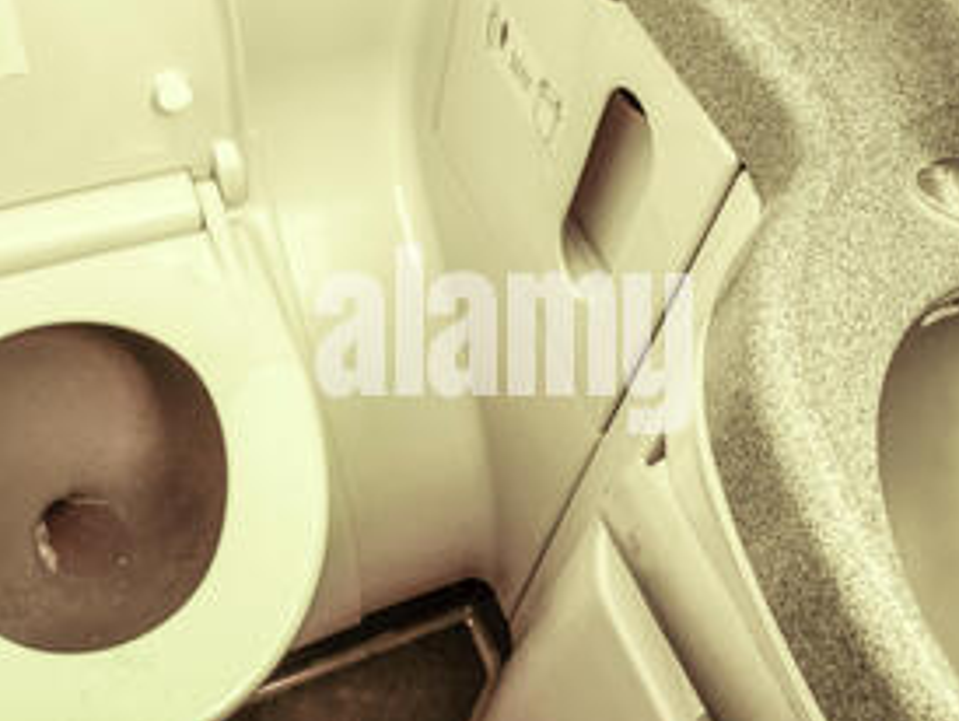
Guess how far the toilet bowl interior at (68, 484) is from the lens. Report lengths in meters. A rough figure will do.
Answer: I'd estimate 1.11 metres.
